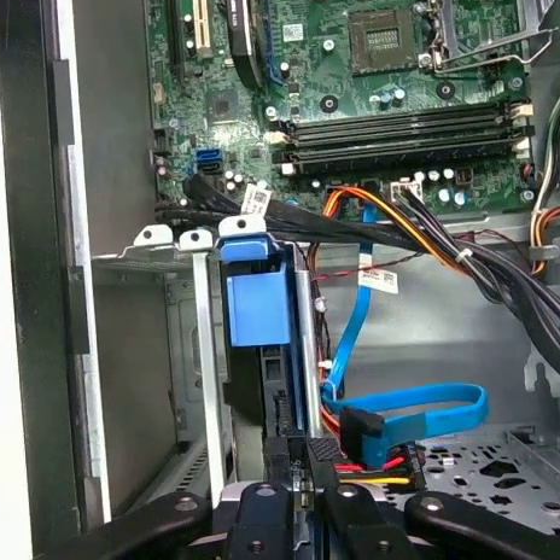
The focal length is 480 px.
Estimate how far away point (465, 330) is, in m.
0.33
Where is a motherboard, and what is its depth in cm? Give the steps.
Location: (301, 88)
Edges: (152, 97), (528, 97)
Span in the image = 528 - 152 = 376 px
Actual span ≈ 24.7 cm
Depth = focal length × actual span / span in the image = 480 × 24.7 / 376 = 31.5 cm
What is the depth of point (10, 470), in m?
0.36
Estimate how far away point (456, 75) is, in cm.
30.9
